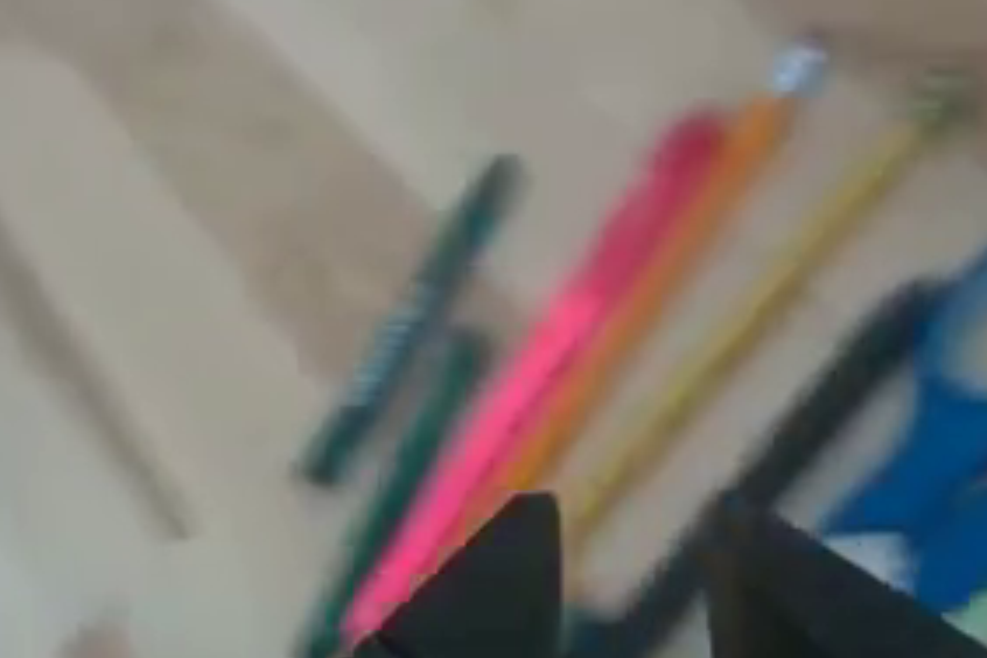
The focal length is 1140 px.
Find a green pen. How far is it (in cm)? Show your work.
Location: (470, 225)
Edge pixels: (314, 481), (512, 158)
Span in pixels = √((512 − 314)² + (481 − 158)²) = 379 px
Real span ≈ 8.9 cm
Depth = focal length × real span ÷ span in pixels = 1140 × 8.9 ÷ 379 = 26.8 cm
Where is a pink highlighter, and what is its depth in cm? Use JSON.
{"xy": [680, 162], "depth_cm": 24.9}
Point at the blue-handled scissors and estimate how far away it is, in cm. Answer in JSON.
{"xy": [985, 523], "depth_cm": 20.1}
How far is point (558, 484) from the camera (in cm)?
23.9
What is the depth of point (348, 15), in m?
0.31
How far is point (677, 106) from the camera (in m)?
0.26
